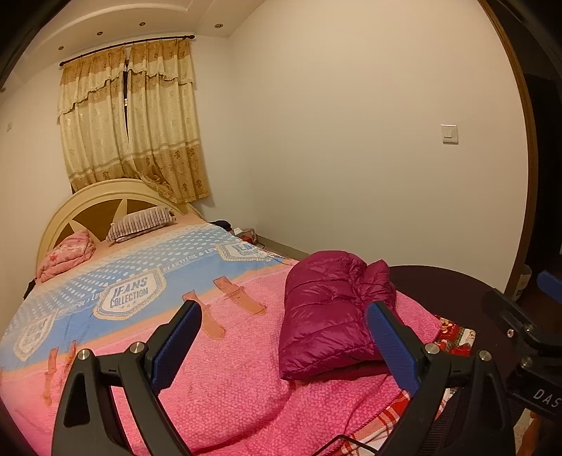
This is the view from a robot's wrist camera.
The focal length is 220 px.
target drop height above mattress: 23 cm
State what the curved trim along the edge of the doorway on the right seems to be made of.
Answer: The doorway trim seems to be made of wood.
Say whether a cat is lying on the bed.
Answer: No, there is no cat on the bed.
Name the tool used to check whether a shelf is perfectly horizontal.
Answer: A spirit level
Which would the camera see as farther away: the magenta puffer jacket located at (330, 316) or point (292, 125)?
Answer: Point (292, 125).
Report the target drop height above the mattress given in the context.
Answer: The target drop height above the mattress is 23 cm.
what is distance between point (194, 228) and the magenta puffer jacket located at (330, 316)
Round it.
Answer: 126 centimeters.
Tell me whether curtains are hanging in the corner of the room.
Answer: Yes, curtains are hanging in the corner.
